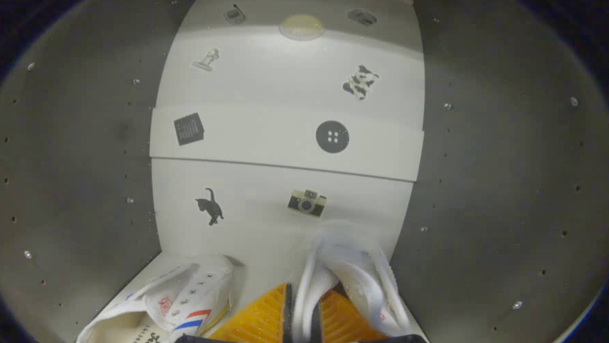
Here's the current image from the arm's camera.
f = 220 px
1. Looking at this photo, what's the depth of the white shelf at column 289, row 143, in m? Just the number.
0.243
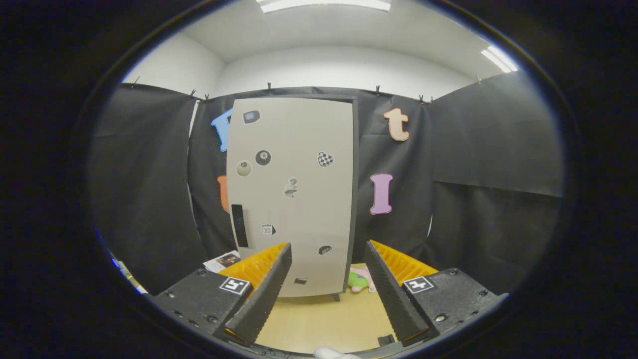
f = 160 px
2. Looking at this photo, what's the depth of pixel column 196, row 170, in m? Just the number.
0.920
